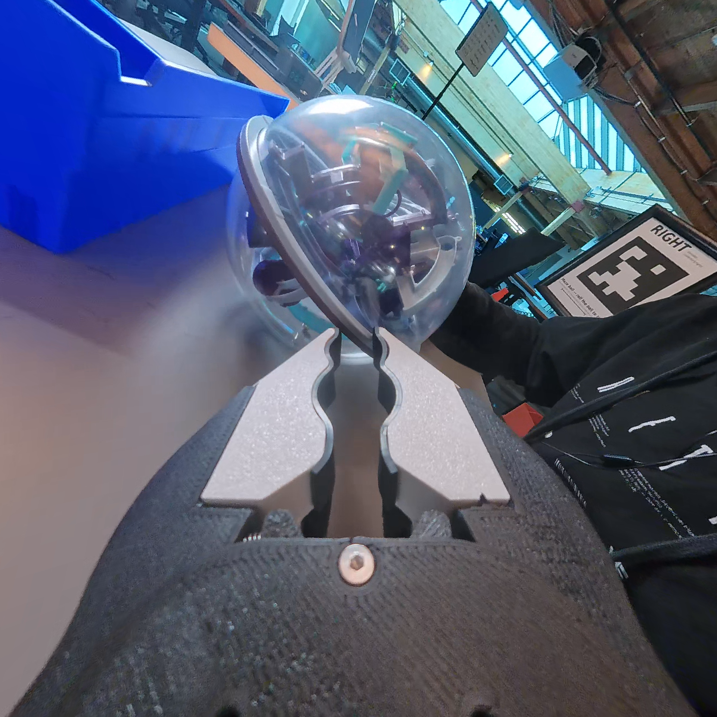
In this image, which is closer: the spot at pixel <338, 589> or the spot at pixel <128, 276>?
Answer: The spot at pixel <338, 589>.
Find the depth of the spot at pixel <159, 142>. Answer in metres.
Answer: 0.166 m.
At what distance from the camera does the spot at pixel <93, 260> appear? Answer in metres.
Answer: 0.167 m.
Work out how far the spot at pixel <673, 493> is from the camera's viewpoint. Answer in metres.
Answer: 0.230 m.
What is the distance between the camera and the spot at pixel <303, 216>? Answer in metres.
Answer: 0.135 m.
